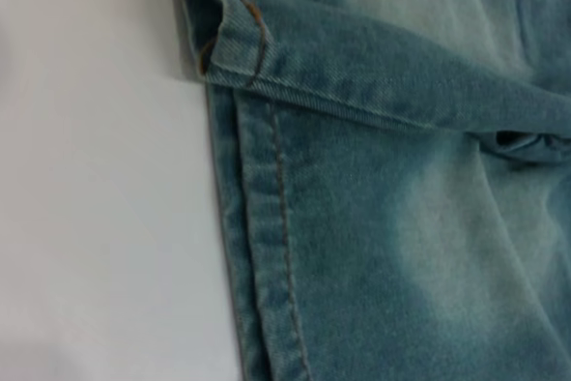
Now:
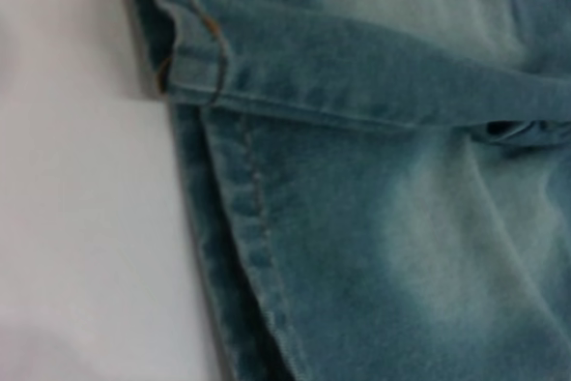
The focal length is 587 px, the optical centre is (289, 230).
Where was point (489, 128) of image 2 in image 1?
[498, 138]
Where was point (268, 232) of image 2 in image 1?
[288, 211]
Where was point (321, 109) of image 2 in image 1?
[348, 102]
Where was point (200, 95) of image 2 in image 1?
[238, 77]
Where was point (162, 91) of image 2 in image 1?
[203, 71]
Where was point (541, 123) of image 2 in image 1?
[547, 138]
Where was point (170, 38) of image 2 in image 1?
[216, 19]
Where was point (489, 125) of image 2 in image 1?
[498, 135]
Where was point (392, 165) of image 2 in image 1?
[408, 165]
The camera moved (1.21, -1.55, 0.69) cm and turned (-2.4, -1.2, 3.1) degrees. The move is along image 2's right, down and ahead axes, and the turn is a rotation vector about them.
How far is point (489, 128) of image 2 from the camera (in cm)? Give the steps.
Same point in image 1: (498, 138)
Lens distortion: small
Without the rotation = (498, 138) rotated by (2.4, 1.2, -3.1) degrees = (508, 100)
Parallax in y = 100 - 128 = -28 px
Pixels from centre = 100 - 230 = -130 px
Depth = (focal length * move down - pixels from centre * move ahead) / parallax = (587 * (-1.55) - (-130) * 0.69) / (-28) = (-909.85 - (-89.7)) / (-28) = -820.15 / (-28) = 29.3 cm
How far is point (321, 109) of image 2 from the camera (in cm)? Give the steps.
Same point in image 1: (348, 102)
Lens distortion: small
Without the rotation = (348, 102) rotated by (2.4, 1.2, -3.1) degrees = (353, 72)
Parallax in y = 72 - 109 = -37 px
Pixels from centre = 72 - 230 = -158 px
Depth = (focal length * move down - pixels from centre * move ahead) / parallax = (587 * (-1.55) - (-158) * 0.69) / (-37) = (-909.85 - (-109.02)) / (-37) = -800.83 / (-37) = 21.6 cm
